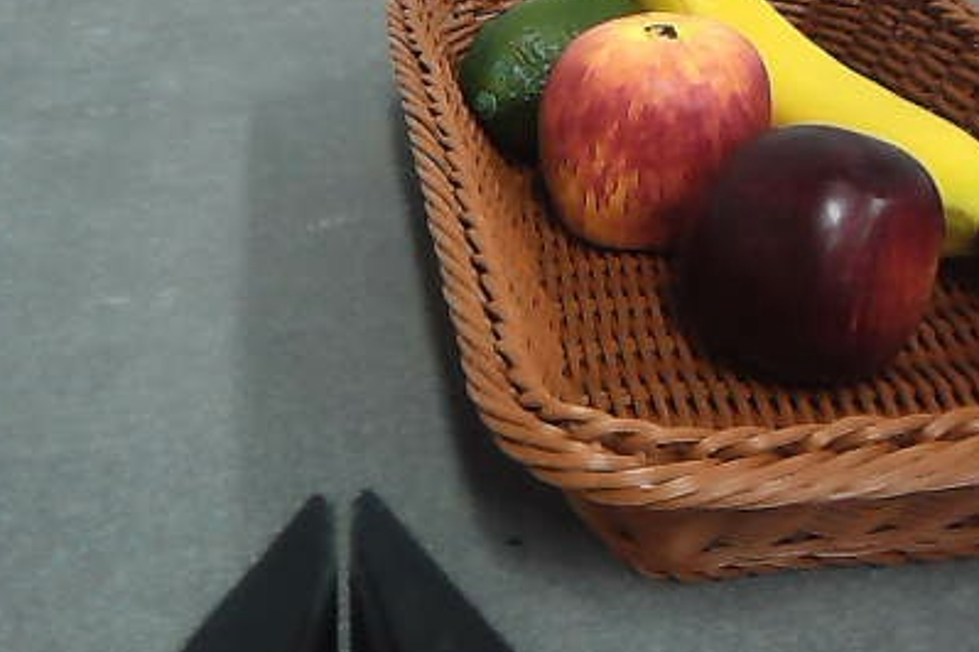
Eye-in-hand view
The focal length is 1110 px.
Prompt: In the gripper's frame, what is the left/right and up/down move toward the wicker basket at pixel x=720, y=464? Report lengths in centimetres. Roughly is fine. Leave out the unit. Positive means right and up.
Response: (7, -4)

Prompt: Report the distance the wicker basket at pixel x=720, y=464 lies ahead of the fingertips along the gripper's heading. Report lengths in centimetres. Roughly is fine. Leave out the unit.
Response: 8

